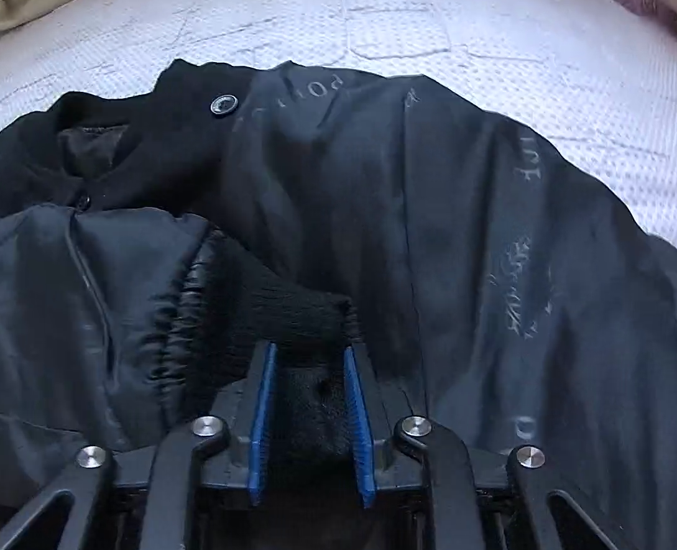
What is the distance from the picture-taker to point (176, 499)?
0.180ft

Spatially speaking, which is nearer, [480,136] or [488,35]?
[480,136]

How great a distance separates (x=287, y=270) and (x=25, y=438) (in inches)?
4.75

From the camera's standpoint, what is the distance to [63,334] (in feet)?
0.354

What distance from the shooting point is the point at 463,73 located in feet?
0.713

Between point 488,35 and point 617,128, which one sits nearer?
point 617,128

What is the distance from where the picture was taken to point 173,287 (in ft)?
0.355

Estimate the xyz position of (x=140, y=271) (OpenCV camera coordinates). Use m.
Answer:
(-0.063, -0.001, 0.112)

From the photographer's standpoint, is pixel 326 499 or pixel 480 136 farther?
pixel 480 136

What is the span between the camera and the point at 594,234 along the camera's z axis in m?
0.122

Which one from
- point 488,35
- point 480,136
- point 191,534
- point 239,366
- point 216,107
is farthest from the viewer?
point 488,35

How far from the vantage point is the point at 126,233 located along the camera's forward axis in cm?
11.9

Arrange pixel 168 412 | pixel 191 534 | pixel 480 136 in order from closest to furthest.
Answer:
pixel 191 534, pixel 168 412, pixel 480 136

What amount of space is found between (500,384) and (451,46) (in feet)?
0.763

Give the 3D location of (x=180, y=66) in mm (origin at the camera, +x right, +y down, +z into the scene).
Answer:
(-101, -136, 211)

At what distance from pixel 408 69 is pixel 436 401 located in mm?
205

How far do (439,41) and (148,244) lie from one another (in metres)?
0.241

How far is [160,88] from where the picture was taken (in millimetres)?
204

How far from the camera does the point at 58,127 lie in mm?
205

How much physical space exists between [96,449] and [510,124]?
18.4 cm

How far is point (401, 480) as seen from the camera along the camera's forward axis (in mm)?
68

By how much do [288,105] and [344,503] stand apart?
165 millimetres

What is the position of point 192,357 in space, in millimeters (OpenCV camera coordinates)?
(-42, 24, 104)
